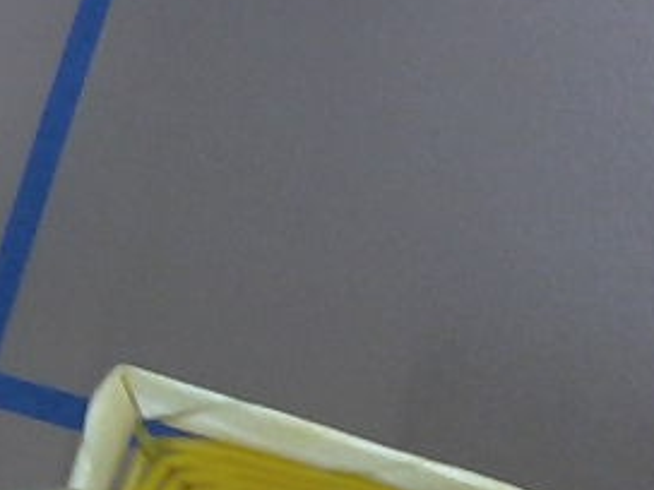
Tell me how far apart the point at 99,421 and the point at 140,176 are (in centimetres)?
11.0

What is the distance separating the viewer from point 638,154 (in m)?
0.331

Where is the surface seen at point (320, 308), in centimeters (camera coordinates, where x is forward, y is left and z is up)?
(32.4, 0.2, -1.9)

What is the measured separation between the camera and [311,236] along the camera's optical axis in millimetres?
331

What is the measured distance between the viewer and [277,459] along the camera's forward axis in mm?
246

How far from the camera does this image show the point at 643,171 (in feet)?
1.080

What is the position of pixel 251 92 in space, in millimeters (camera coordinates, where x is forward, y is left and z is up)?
(347, 24, 47)

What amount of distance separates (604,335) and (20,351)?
0.558 ft

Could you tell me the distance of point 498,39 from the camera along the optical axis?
34.6 cm

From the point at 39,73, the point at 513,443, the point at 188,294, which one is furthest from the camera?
the point at 39,73

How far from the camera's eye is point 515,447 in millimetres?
308

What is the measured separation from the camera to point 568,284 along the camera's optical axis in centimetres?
32.1

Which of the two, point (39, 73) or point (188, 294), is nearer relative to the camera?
point (188, 294)

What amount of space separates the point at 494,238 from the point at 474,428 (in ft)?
0.184

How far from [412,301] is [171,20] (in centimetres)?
12.0

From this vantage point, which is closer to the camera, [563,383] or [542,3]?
[563,383]

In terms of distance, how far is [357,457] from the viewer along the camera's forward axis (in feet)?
0.787

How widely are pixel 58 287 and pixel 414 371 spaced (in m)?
0.110

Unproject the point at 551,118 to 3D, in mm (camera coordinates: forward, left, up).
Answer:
(337, -67, 37)

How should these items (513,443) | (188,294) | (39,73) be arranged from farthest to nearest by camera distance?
(39,73) → (188,294) → (513,443)

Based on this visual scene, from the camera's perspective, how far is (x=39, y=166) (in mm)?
345

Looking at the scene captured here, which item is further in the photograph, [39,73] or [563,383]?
[39,73]

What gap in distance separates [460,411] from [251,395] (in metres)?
0.060
